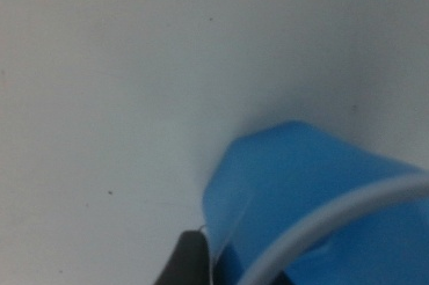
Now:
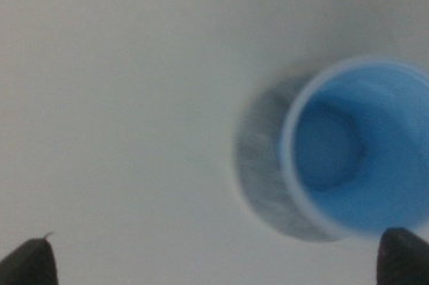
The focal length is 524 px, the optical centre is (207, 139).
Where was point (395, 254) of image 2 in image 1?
on the gripper
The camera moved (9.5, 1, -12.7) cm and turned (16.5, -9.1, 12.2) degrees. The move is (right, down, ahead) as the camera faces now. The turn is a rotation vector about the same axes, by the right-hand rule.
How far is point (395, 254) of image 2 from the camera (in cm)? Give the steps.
Match in image 1: it moves with the camera, so can't triangulate
Estimated depth ≈ 10.8 cm
